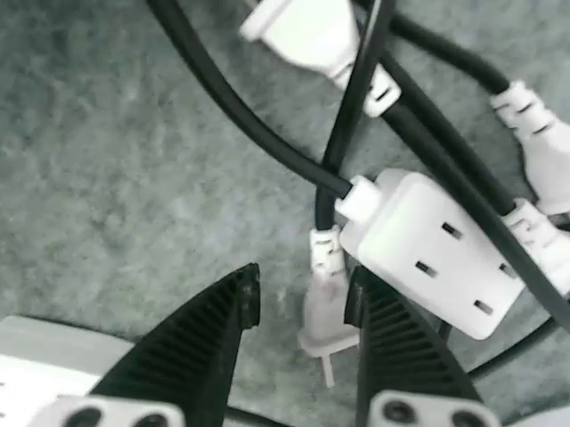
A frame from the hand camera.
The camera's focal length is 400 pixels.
the white outlet block at <427, 253> further than 300 mm from cam
True or false? False.
the small white two-prong plug at <322, 307> further than 200 mm from cam
True or false? False.
point <226, 40> further than 300 mm from cam
True or false? False.
point <564, 43> further than 50 mm from cam
True or false? True.
